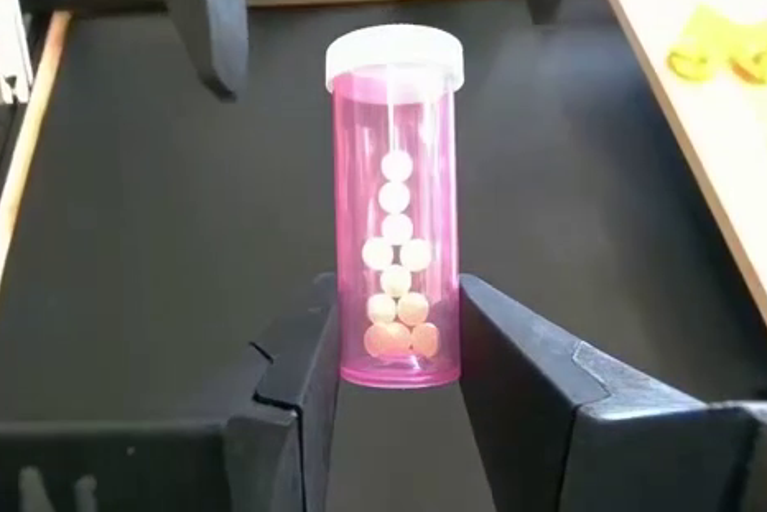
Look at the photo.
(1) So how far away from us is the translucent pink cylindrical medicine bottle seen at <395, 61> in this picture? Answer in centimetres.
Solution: 9.5 cm, roughly.
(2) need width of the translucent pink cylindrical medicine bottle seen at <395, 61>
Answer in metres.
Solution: Somewhere near 0.022 m.
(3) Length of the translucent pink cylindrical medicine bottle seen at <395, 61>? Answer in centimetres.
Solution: Estimated 6.4 cm.
